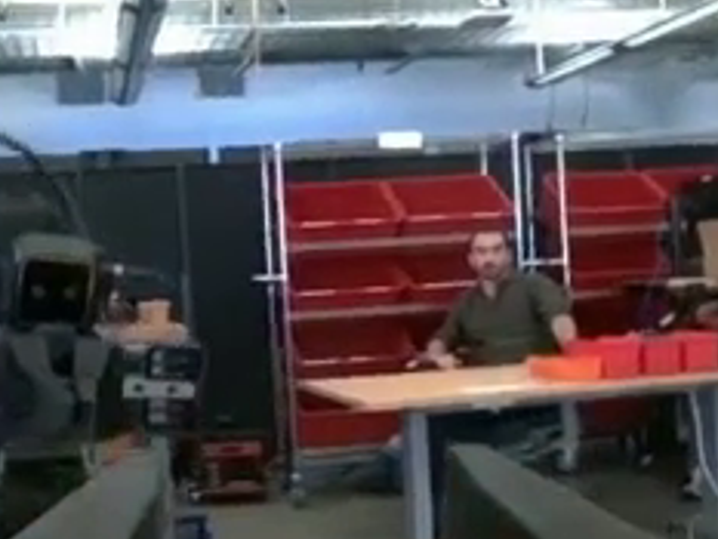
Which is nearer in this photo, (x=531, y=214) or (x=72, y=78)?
(x=531, y=214)

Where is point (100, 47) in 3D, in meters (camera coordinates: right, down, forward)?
(-1.263, -1.080, 4.793)

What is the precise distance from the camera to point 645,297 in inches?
155.40

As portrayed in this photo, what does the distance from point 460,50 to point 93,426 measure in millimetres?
4952

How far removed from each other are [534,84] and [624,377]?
247.4cm

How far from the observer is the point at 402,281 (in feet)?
13.809

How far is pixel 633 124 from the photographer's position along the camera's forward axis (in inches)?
210.22

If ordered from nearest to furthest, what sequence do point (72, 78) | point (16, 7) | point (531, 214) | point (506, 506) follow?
point (506, 506) → point (531, 214) → point (16, 7) → point (72, 78)

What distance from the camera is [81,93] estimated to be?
16.341 ft

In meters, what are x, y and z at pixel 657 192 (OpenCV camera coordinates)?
(1.161, -0.299, 4.216)

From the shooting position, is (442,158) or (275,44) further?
(275,44)

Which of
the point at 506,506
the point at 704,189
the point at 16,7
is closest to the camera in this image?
the point at 506,506

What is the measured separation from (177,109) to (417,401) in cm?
266.3

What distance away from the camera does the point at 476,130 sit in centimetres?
524.5

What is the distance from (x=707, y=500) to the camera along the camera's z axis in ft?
12.185

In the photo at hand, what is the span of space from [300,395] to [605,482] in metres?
1.339

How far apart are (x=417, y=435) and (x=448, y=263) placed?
4.085 ft

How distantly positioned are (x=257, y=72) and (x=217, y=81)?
21.0 cm

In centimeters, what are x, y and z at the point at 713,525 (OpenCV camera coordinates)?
(122.7, 90.5, 370.3)

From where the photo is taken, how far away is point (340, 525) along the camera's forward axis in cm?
364.7

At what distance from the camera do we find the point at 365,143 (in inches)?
190.27

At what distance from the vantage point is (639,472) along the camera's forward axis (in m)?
4.418

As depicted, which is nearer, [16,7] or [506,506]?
[506,506]
